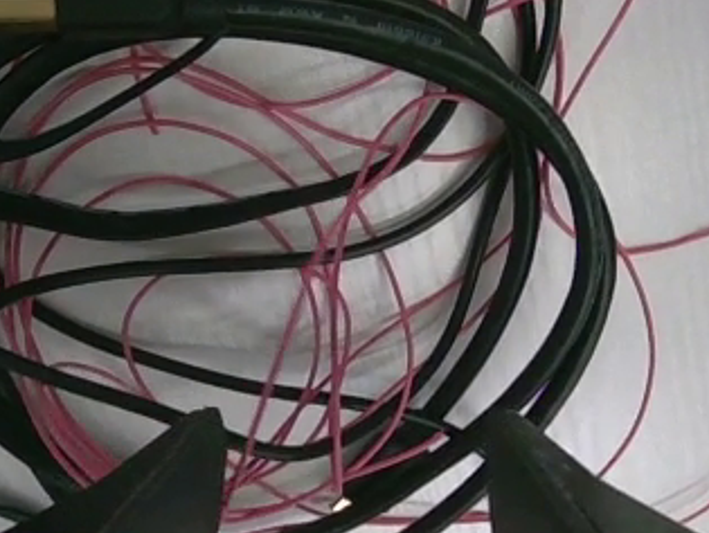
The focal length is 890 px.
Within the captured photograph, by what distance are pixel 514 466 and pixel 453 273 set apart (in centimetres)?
8.5

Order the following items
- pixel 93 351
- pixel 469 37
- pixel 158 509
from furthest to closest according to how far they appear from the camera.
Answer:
1. pixel 93 351
2. pixel 469 37
3. pixel 158 509

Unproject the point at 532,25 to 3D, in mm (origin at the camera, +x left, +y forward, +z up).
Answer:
(-36, 183, 49)

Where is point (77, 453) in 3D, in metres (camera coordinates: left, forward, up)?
(0.059, 0.186, -0.040)

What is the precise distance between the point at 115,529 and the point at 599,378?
0.155m

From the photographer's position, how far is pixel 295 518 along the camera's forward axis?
21.6 centimetres

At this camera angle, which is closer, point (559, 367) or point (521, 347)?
point (559, 367)

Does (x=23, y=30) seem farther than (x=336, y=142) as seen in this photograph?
No

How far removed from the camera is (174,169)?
0.592ft

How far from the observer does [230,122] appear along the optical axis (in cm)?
18.0

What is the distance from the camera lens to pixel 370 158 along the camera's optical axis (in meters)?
0.187

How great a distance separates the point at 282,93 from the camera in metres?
0.180

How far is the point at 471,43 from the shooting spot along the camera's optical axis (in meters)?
0.168

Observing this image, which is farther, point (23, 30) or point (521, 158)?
point (521, 158)

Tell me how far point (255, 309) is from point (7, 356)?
53 mm

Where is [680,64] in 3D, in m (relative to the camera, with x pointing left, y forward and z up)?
(-0.071, 0.195, 0.044)

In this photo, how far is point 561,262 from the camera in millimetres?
206

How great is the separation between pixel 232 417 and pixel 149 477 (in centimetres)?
9.5

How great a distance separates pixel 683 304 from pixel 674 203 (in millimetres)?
27

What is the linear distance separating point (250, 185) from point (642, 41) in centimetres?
8.9

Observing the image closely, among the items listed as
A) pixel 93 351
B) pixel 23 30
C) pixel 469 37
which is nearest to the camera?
pixel 23 30

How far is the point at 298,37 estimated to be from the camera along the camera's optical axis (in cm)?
15.8

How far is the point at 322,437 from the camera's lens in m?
0.204
